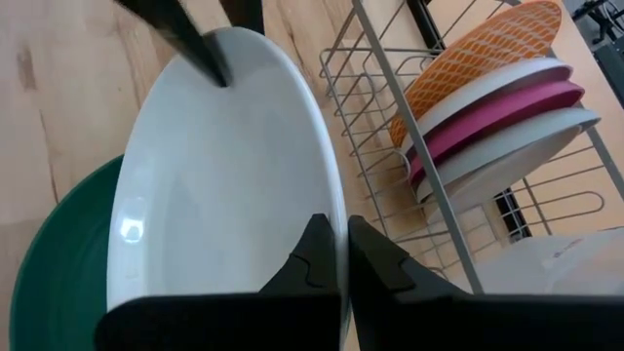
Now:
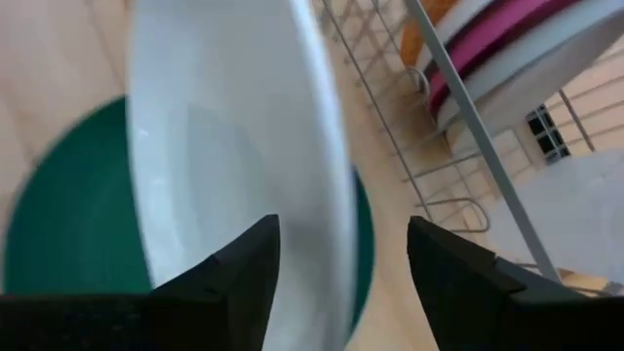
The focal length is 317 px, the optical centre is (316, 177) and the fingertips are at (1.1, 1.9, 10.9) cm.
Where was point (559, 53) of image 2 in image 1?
[523, 151]
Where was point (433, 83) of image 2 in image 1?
[413, 164]
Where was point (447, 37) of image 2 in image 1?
[427, 130]
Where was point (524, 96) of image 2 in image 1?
[491, 182]
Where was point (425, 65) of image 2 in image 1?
[407, 149]
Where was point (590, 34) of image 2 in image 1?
[549, 140]
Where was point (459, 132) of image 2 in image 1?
[434, 209]
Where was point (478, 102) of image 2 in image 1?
[450, 186]
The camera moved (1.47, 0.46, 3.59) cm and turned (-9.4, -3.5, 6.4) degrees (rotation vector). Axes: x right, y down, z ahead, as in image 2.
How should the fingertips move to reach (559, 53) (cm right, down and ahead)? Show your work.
In image 1: (523, 151)
Lens distortion: small, but the parallax is too slight for a reliable depth
Estimated depth ≈ 22.4 cm
Right of the camera ≈ 17.4 cm
Down from the camera ≈ -8.9 cm
Offset = (right, down, depth) − fingertips = (17.4, -8.9, 22.4) − (1.1, 1.9, 10.9) = (16.3, -10.8, 11.5) cm
Between the fingers? no
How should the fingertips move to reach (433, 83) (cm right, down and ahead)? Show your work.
In image 1: (413, 164)
Lens distortion: small
With the camera's turn undone = (413, 164) rotated by (9.4, 3.5, -6.4) degrees = (432, 98)
Parallax in y = 98 − 83 = 15 px
Pixels from centre = 98 − 177 = -79 px
Depth = (focal length × move down − pixels from centre × move ahead) / parallax = (317 × 0.46 − (-79) × 3.59) / 15 = (145.82 − (-283.61)) / 15 = 429.43 / 15 = 28.6 cm
Right of the camera = (x − centre x) × depth / focal length = (433 − 316) × 28.6 / 317 = 10.6 cm
Down from the camera = (y − centre y) × depth / focal length = (83 − 177) × 28.6 / 317 = -8.5 cm
Offset = (right, down, depth) − fingertips = (10.6, -8.5, 28.6) − (1.1, 1.9, 10.9) = (9.5, -10.4, 17.7) cm
Between the fingers? no
